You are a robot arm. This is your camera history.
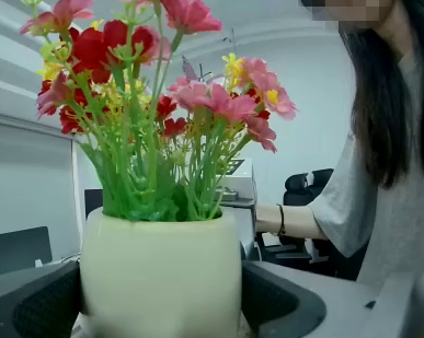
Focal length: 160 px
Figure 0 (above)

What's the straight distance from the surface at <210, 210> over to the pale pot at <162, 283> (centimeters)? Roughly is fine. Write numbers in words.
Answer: five centimetres
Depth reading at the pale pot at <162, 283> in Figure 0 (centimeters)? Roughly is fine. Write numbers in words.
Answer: six centimetres
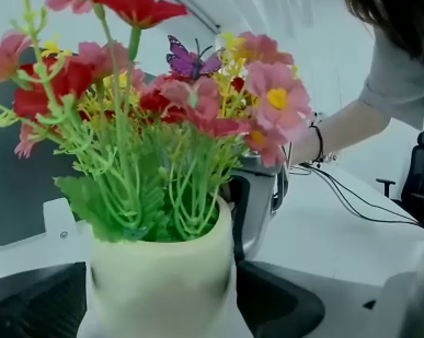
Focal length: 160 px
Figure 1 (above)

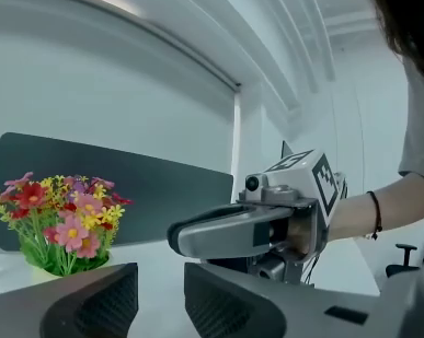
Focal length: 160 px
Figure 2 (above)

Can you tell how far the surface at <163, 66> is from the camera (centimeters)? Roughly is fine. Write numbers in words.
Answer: seventy-three centimetres
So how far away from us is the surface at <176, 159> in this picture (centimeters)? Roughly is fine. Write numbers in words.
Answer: seventy-eight centimetres
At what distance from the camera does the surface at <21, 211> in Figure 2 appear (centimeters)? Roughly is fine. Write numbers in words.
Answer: nine centimetres
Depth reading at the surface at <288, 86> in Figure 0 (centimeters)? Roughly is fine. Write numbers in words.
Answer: one hundred sixty-three centimetres
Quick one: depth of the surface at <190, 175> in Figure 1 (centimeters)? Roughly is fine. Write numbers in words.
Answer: seven centimetres
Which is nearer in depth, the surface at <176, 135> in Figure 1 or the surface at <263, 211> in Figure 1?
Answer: the surface at <176, 135> in Figure 1
